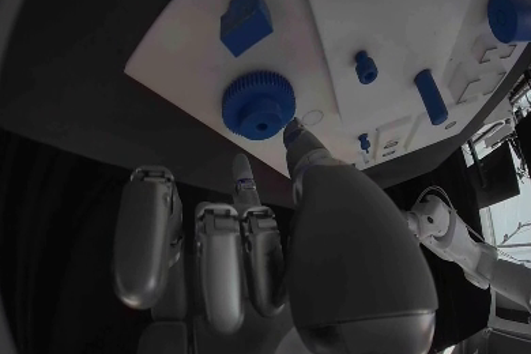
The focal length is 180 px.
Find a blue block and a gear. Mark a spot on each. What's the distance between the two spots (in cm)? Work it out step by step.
Blue block: at (247, 22), depth ≈ 6.4 cm
Gear: at (258, 106), depth ≈ 12.5 cm
Gap across the image ≈ 1.0 cm
Depth gap = 12.5 − 6.4 = 6.1 cm
Distance = √(gap across the image² + depth gap²) = √(1.0² + 6.1²) = 6.2 cm
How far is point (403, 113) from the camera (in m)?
0.20
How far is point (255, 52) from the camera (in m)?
0.11
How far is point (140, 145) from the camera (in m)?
0.16
